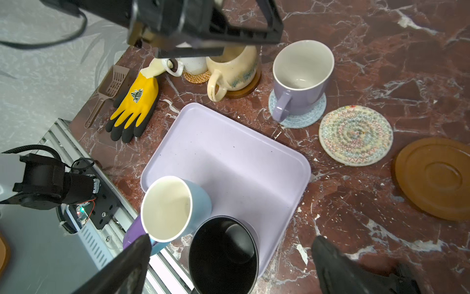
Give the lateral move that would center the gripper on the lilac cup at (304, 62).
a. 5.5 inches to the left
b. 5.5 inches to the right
b.

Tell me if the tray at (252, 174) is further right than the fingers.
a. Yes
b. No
a.

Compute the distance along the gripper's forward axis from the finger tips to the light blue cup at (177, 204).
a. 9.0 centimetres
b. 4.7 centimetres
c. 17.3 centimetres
c.

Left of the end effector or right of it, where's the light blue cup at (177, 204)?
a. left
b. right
a.

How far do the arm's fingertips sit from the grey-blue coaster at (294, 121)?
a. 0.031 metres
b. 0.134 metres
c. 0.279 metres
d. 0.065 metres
c.

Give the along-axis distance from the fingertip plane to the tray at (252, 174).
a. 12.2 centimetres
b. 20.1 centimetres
b.

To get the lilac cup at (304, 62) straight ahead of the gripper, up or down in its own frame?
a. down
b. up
b.

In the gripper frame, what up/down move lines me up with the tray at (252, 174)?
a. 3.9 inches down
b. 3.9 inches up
a.

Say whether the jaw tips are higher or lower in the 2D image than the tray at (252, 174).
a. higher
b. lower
b.

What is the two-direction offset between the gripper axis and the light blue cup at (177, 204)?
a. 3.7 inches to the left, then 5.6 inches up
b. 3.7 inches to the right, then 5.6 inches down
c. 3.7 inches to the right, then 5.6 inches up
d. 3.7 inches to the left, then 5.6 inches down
d.

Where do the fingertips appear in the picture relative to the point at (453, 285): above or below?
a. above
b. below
a.

